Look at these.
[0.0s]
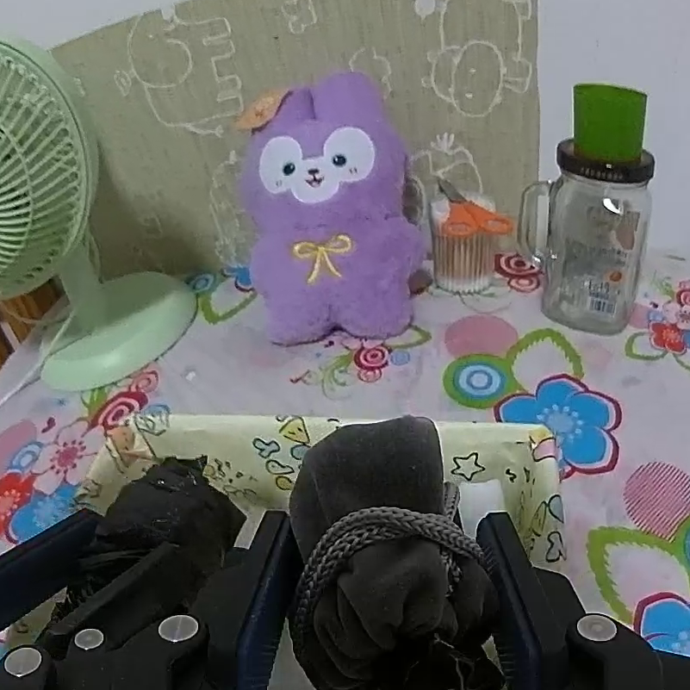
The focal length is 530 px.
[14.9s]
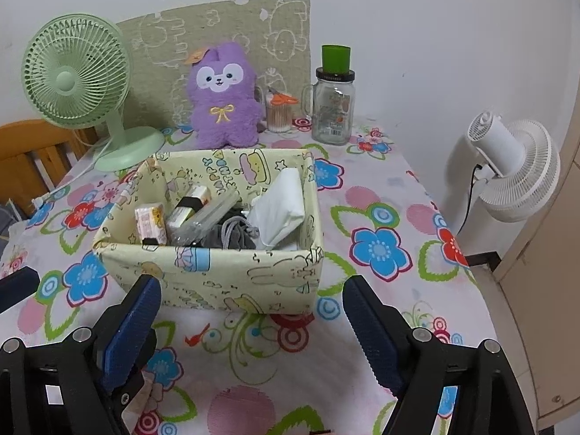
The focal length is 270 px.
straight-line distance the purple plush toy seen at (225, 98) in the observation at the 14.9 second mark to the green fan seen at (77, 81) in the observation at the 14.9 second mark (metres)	0.262
